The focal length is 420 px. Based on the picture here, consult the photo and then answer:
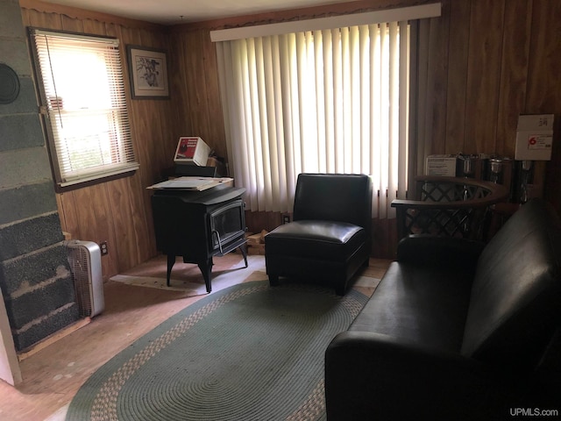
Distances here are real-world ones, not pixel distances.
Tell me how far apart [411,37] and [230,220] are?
6.63 ft

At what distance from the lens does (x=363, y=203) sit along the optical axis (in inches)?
130

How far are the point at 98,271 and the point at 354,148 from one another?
88.2 inches

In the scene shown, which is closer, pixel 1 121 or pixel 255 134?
pixel 1 121

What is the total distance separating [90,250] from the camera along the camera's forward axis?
9.12 feet

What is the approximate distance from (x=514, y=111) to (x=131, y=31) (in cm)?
321

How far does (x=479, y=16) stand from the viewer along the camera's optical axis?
3029mm

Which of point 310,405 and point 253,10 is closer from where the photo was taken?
point 310,405

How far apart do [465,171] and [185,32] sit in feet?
9.30

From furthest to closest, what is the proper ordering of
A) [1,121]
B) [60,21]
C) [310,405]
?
[60,21] > [1,121] > [310,405]

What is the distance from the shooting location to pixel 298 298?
302 centimetres

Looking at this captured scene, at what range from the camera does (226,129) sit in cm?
403

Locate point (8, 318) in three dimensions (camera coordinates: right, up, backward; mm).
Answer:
(-1493, -594, -2297)

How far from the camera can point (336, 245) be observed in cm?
291

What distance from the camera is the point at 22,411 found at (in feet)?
6.60

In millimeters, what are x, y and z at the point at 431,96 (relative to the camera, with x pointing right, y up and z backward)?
(1191, 894, -3299)

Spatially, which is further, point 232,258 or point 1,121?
point 232,258

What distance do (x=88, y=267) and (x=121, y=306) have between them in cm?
44

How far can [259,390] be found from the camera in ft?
6.78

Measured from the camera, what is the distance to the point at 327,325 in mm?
2635

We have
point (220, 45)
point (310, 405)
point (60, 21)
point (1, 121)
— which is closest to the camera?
point (310, 405)

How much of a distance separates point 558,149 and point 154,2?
310cm

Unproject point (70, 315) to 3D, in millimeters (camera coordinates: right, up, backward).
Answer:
(-1386, -691, -2764)
